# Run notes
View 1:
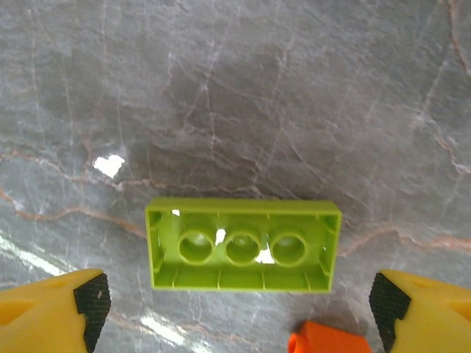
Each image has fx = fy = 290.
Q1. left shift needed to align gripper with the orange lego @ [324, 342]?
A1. No.

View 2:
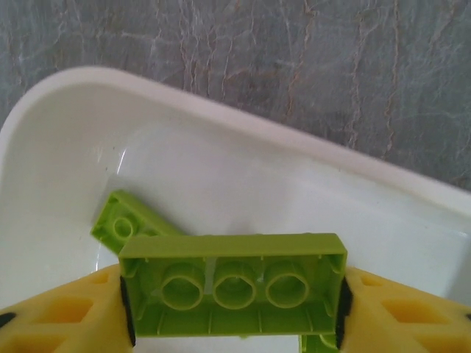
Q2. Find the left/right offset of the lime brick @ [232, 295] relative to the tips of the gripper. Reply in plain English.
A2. It comes to 0.002 metres left.

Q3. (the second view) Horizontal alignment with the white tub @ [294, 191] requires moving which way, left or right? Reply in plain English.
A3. I'd say right.

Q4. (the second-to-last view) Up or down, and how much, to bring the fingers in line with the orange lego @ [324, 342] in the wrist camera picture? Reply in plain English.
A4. You need 0.039 metres down.

